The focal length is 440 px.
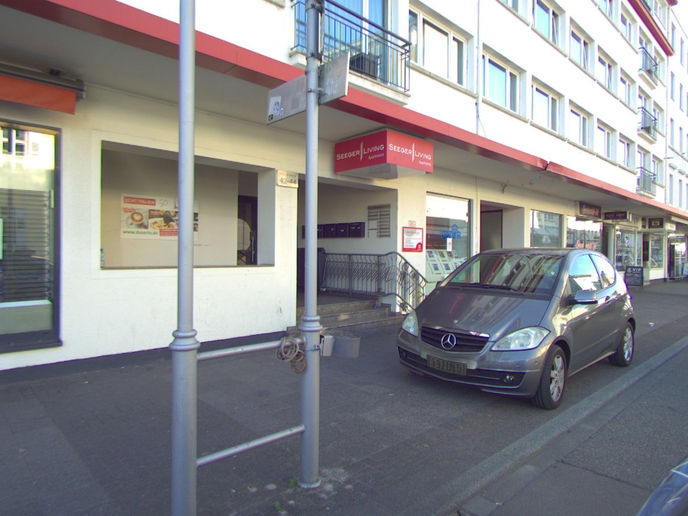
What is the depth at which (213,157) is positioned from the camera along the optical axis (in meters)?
6.30

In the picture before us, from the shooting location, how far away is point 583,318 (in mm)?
4878

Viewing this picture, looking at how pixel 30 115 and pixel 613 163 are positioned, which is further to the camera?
pixel 613 163

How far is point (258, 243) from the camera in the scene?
7234 millimetres

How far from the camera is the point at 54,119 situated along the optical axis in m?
4.85

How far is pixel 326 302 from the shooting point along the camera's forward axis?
27.8ft

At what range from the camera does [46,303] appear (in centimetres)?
495

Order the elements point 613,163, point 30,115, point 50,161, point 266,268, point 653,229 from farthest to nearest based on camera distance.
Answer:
point 653,229, point 613,163, point 266,268, point 50,161, point 30,115

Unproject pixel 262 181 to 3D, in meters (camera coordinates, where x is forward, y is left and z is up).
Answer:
(7.18, 1.34, 1.22)

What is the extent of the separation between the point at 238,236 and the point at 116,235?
2.31 m

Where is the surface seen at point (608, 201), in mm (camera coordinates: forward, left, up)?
(17153, -10161, 2100)

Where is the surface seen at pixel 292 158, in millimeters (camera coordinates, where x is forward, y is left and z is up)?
(7173, 842, 1577)

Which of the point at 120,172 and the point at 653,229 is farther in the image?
the point at 653,229

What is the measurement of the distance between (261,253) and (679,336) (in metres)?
7.73

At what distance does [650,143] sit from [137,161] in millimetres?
24914

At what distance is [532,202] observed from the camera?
1337 centimetres

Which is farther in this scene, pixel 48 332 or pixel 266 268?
pixel 266 268

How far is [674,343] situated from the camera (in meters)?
7.55

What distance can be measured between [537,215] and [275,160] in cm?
1214

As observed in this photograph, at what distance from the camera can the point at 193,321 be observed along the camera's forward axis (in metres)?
6.03

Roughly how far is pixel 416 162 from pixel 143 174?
4.66 m

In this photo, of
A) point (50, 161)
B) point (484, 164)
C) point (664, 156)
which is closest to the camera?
point (50, 161)

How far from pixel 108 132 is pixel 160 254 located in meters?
2.84
